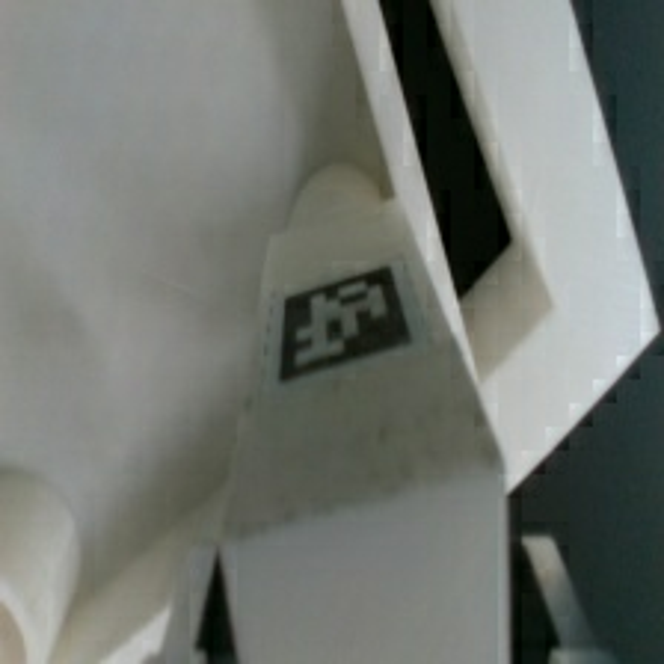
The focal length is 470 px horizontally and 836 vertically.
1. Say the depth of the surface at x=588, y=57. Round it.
Approximately 13 cm.
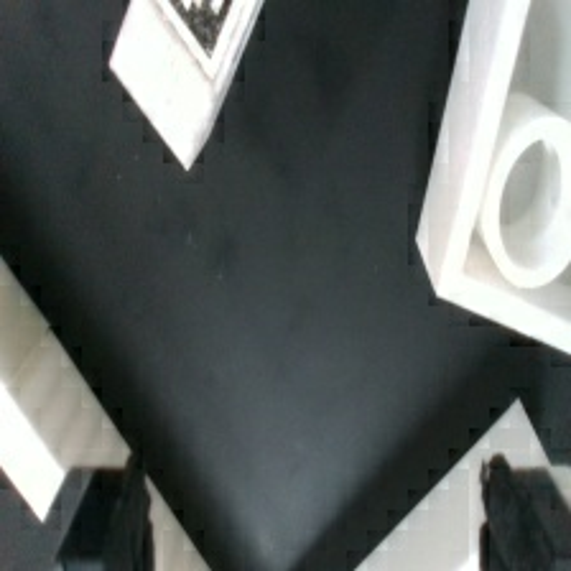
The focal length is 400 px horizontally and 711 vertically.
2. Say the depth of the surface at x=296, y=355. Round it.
Approximately 18 cm.
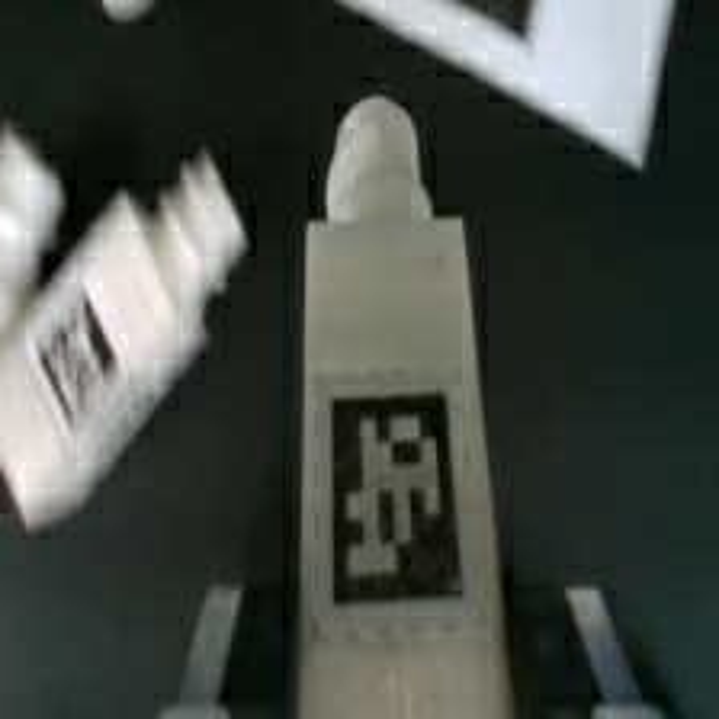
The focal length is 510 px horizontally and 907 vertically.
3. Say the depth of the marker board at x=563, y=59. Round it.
Approximately 20 cm.
